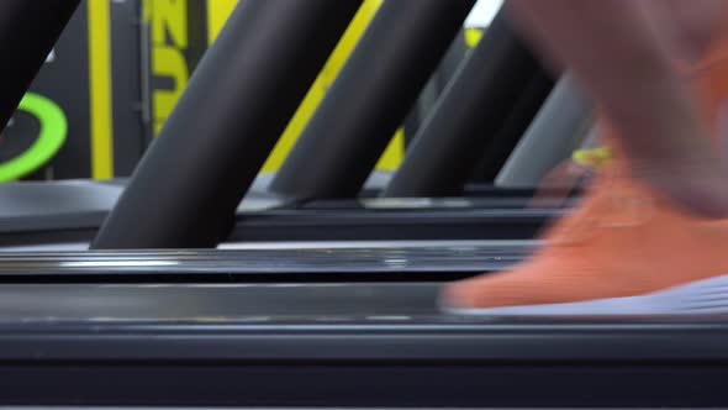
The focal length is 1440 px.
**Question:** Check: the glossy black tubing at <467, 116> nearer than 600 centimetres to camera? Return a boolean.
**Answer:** True

